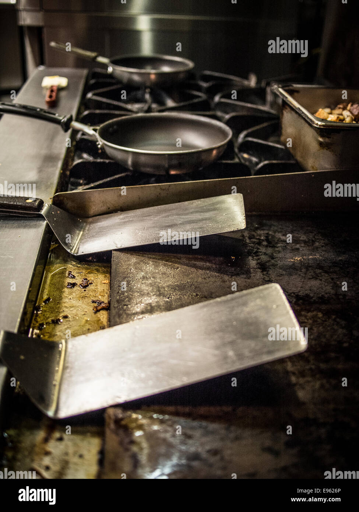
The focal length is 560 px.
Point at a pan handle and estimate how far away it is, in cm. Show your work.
Position in the image: (79, 52)
Edge pixels: (49, 43), (109, 61)
Size in pixels = √((109 - 49)² + (61 - 43)²) = 63 px
Actual size ≈ 16.9 cm
Distance = focal length × actual size / size in pixels = 560 × 16.9 / 63 = 150.2 cm
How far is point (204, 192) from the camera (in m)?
1.051
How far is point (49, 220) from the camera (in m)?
0.962
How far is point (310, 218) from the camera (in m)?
1.086
